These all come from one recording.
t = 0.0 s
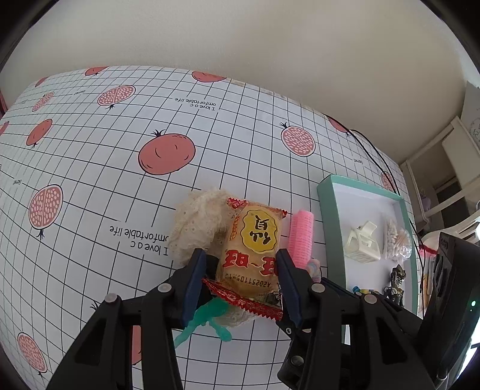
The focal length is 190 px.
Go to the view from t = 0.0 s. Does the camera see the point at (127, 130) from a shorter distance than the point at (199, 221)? Nope.
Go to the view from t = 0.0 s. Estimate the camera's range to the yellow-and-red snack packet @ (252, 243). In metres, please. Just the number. 0.126
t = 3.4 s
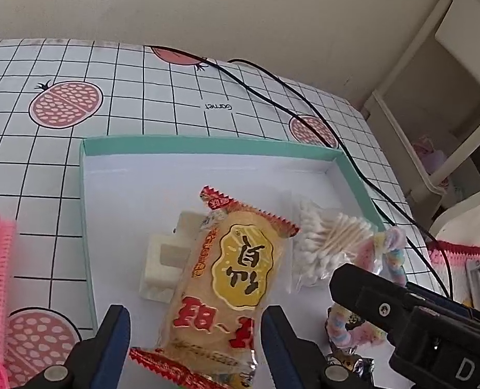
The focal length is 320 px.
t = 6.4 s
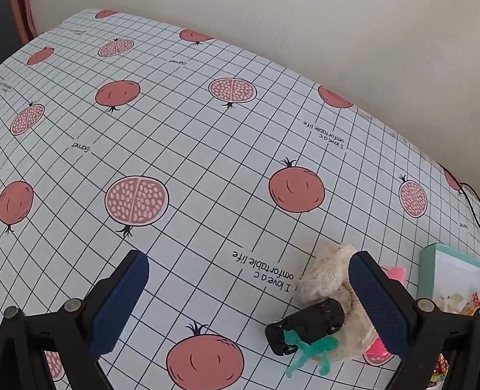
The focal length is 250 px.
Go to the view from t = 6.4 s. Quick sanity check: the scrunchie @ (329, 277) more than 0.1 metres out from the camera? Yep.
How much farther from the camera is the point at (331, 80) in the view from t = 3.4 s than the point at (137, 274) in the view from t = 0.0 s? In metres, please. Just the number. 0.362
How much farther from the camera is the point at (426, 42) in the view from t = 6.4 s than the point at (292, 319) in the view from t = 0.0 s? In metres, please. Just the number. 0.204
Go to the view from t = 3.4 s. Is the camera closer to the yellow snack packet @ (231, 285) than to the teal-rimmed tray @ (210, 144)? Yep.
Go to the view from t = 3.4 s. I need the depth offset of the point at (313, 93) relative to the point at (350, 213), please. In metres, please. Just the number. 0.134
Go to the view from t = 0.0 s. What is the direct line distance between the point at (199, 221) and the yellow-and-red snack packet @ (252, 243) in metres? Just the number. 0.043
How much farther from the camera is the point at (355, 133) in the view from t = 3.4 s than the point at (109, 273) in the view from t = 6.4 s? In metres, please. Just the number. 0.185
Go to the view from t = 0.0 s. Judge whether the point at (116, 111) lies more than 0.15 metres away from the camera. Yep.
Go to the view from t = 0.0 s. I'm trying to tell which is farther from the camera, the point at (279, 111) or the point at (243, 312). point at (279, 111)
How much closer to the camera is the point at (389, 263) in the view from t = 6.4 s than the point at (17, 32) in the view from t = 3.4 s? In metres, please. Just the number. 0.058
